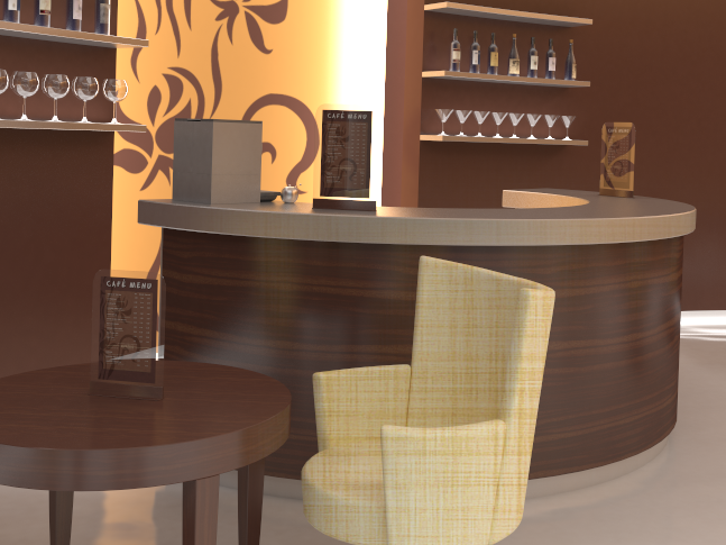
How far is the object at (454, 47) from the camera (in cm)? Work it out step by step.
Edge pixels: (455, 29), (452, 72)
Physical size ≈ 28.4 cm
Apparent size = sqrt((455 - 452)^2 + (72 - 29)^2) = 43 px
Focal length ≈ 1000 px
Distance from the camera = focal length * physical size / apparent size = 1000 * 28.4 / 43 = 660.5 cm
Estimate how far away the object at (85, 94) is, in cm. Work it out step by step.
Edge pixels: (85, 76), (85, 122)
Physical size ≈ 22.5 cm
Apparent size = 122 - 76 = 46 px
Distance from the camera = focal length * physical size / apparent size = 1000 * 22.5 / 46 = 489.1 cm
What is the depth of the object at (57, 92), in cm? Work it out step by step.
Edge pixels: (55, 73), (55, 121)
Physical size ≈ 22.5 cm
Apparent size = 121 - 73 = 48 px
Distance from the camera = focal length * physical size / apparent size = 1000 * 22.5 / 48 = 468.8 cm
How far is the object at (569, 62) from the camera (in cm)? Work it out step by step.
Edge pixels: (570, 38), (570, 80)
Physical size ≈ 30.3 cm
Apparent size = 80 - 38 = 42 px
Distance from the camera = focal length * physical size / apparent size = 1000 * 30.3 / 42 = 721.4 cm
